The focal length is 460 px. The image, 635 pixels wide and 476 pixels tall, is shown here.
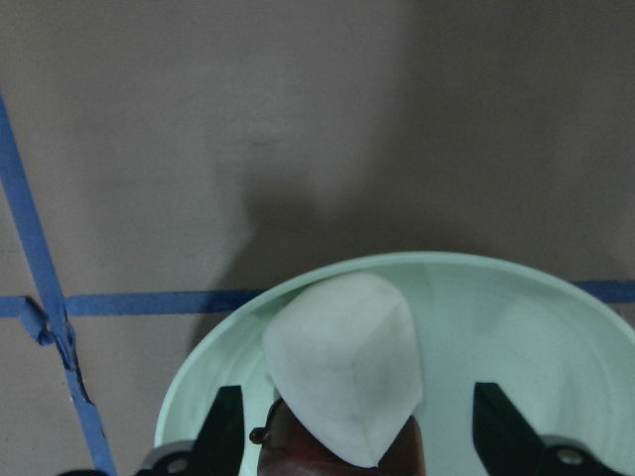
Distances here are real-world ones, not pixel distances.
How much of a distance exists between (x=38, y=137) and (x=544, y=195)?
179 mm

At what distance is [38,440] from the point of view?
215 mm

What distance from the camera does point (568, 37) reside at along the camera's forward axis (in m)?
0.144

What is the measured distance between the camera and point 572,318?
166 mm

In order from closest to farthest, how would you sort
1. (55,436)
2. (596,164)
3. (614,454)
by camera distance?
1. (596,164)
2. (614,454)
3. (55,436)

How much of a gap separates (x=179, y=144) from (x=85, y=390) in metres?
0.121

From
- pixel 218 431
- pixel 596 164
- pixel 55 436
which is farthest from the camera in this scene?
pixel 55 436

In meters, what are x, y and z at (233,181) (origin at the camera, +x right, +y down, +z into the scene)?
(-0.031, -0.021, 0.164)

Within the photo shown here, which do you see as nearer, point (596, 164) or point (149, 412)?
point (596, 164)

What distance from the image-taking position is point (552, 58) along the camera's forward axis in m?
0.146

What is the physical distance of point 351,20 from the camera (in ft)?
0.472

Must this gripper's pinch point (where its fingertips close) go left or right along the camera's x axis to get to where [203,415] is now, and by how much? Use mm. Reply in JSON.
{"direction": "left", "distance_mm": 58}

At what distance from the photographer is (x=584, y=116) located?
0.499 feet

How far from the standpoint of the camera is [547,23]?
5.61 inches

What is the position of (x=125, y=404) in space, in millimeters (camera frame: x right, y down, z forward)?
(-87, 73, 205)

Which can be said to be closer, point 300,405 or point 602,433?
point 300,405

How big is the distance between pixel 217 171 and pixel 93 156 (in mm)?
44

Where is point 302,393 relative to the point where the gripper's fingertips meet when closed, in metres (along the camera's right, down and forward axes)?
(-0.018, -0.012, -0.024)

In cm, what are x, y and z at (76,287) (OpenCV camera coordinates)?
(-9.7, 1.9, 18.3)

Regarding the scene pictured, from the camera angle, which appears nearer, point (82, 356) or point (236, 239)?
point (236, 239)

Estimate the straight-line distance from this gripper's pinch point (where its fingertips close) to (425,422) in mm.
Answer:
53

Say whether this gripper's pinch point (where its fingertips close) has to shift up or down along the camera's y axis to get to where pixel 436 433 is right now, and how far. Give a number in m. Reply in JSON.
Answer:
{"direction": "down", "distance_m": 0.027}

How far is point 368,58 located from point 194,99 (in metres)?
0.059

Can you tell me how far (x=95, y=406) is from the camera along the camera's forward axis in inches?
8.10

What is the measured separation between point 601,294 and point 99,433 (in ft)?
0.734

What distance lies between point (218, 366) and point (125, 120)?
0.308 ft

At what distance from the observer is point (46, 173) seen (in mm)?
165
